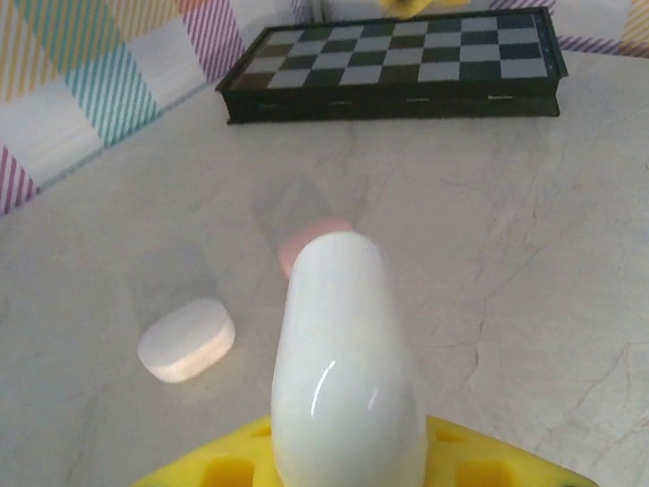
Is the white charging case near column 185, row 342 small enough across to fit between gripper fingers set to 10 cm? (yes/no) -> Yes.
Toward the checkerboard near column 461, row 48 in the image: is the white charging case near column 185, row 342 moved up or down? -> up
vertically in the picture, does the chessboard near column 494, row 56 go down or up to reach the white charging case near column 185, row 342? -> down
